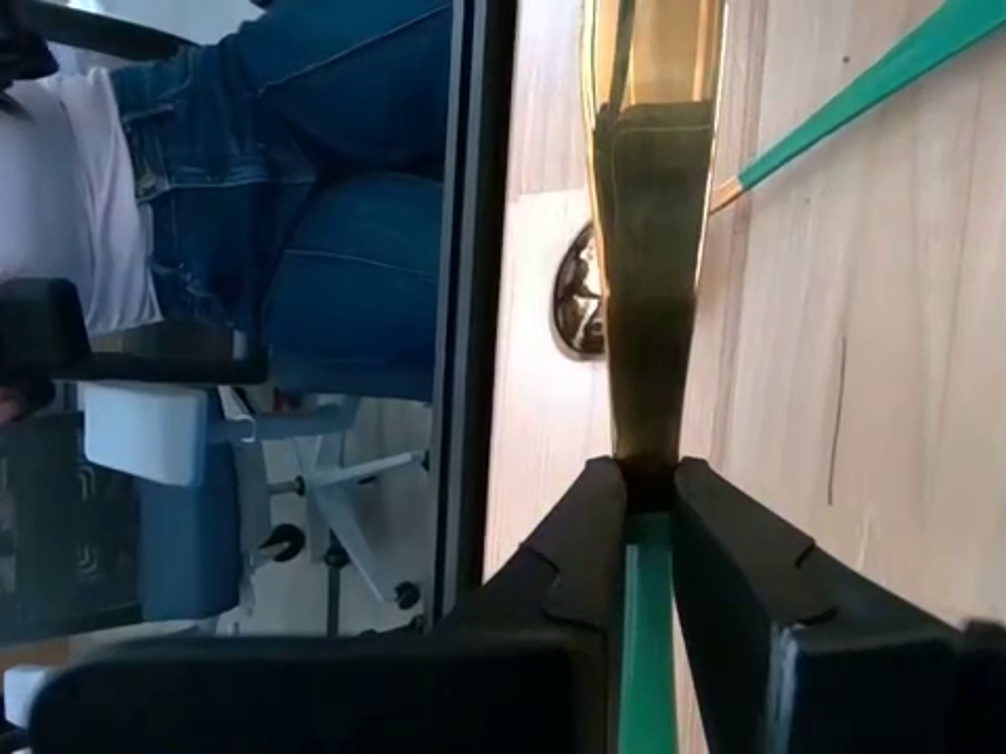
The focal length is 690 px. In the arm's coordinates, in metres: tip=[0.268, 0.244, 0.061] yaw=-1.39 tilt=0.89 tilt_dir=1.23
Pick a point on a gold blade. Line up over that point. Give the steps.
Gold blade: pixel (652, 315)
Where the gripper would land: (829, 465)
Error right in the image ≈ 0.013 m (measured in the arm's xy plane; from this camera angle, the point appears left of the landing spot)
Error up in the image ≈ 0.025 m
Image right, in the arm's axes = (cos(yaw), sin(yaw)) = (cos(-1.39), sin(-1.39)) = (0.180, -0.984)
Image up, in the arm's axes = (-sin(yaw), cos(yaw)) = (0.984, 0.180)
Move = error right × image right + error up × image up = 0.013 × (0.180, -0.984) + 0.025 × (0.984, 0.180) = (0.027, -0.008) m
New position = tip + move = (0.268, 0.244) + (0.027, -0.008) = (0.295, 0.236) m
Distance to move = √(0.027² + (-0.008)²) = 0.028 m
Already lined up (within 0.02 m)? 0.028 ≥ 0.02, so no
